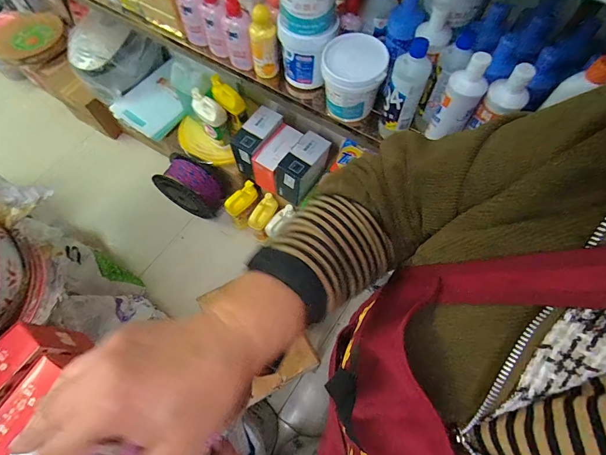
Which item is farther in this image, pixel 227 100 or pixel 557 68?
pixel 227 100

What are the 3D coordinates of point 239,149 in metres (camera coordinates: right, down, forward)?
(-0.220, -0.269, 1.167)

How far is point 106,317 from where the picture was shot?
1071 millimetres

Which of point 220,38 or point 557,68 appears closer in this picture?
point 557,68

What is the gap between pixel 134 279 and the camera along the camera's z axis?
1.349m

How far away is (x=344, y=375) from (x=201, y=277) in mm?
1220

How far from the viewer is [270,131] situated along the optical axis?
1.195 metres

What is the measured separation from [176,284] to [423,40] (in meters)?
1.312

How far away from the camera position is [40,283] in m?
0.785

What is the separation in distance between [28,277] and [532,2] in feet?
3.755

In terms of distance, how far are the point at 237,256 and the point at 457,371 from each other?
4.383ft

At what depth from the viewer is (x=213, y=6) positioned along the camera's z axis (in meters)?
0.741

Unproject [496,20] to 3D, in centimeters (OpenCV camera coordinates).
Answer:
(32.8, -35.0, 58.1)

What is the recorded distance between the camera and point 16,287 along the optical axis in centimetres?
72.4

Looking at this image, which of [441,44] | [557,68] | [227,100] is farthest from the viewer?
[227,100]

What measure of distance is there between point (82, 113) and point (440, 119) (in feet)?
5.426

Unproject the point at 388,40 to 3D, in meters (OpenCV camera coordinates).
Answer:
(0.165, -0.361, 0.657)

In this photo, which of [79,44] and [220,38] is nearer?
[220,38]

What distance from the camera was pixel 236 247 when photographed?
1.479m

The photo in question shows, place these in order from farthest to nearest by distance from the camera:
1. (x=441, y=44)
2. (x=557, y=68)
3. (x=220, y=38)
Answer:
(x=220, y=38) → (x=441, y=44) → (x=557, y=68)

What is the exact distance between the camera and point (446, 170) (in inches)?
11.09

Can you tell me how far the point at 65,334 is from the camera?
75.7 centimetres

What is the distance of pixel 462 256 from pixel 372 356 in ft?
0.344
